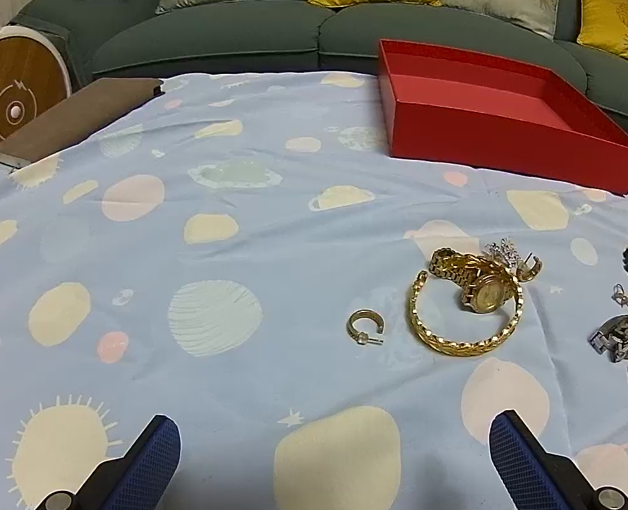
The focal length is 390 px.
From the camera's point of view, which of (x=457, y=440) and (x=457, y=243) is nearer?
(x=457, y=440)

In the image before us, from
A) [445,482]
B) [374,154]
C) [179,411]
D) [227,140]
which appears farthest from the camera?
[227,140]

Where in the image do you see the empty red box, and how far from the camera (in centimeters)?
(499, 107), 39.6 centimeters

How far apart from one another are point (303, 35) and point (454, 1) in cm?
58.8

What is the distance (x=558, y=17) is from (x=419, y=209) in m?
1.378

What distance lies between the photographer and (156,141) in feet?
1.102

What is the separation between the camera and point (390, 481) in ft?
0.420

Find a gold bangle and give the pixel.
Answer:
[464, 321]

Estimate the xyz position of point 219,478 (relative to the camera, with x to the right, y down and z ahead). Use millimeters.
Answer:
(-38, 84, 130)

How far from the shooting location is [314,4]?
3.429ft

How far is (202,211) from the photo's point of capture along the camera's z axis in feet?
0.827

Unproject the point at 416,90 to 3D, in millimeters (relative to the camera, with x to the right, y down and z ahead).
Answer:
(114, -195, 417)

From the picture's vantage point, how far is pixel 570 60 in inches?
31.01

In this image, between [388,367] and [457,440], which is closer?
[457,440]

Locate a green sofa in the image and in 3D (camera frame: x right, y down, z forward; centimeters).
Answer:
(239, 31), at (-19.9, -58.8, 89.4)

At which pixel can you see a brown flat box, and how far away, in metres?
[82, 115], 0.388 metres

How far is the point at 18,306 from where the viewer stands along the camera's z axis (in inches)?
7.77

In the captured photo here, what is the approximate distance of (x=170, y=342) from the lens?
0.580 ft

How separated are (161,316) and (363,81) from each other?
0.367 metres

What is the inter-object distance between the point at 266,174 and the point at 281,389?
0.172 meters

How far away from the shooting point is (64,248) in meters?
0.235
